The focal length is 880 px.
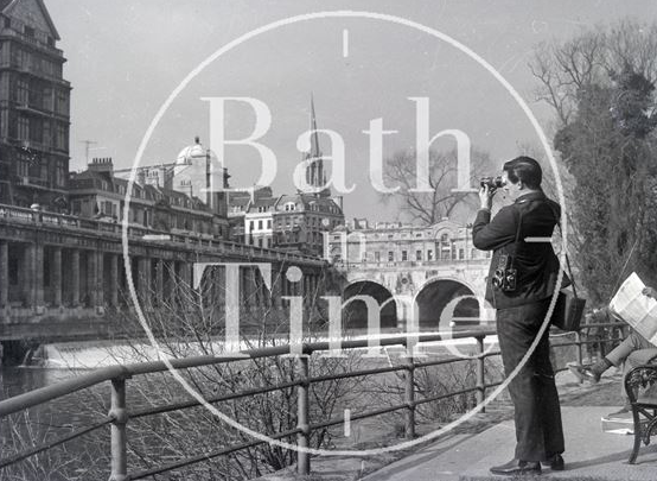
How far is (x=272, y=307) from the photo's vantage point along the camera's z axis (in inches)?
407

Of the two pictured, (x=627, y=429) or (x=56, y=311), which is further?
(x=56, y=311)

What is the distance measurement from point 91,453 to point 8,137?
134 ft

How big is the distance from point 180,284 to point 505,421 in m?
4.89

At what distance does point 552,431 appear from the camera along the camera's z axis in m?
4.75

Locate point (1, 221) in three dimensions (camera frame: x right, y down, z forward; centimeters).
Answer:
(-1454, -84, 3940)

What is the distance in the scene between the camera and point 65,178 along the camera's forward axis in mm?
54577

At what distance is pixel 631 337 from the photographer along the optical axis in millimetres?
6343

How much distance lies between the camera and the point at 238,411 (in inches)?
339

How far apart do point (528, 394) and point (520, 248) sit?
785 mm

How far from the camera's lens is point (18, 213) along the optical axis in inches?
1632

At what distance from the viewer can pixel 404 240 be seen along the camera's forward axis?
7965 centimetres

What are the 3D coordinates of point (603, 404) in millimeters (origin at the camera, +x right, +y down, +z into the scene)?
(2586, 1541, 8214)

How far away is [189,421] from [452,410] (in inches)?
160

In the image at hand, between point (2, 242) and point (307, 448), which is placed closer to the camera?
point (307, 448)

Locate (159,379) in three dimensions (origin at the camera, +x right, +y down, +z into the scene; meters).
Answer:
(-1.89, 1.56, 9.87)

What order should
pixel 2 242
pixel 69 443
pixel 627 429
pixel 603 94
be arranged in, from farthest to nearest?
pixel 2 242 > pixel 603 94 > pixel 69 443 > pixel 627 429

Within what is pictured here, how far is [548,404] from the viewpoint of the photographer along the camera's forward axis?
15.6 feet

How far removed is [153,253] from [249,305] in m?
36.6

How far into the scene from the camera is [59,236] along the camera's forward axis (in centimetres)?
4431

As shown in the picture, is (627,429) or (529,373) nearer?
(529,373)

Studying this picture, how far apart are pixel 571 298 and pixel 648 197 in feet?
69.5

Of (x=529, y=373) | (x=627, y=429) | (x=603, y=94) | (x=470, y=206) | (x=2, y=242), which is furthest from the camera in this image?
(x=470, y=206)
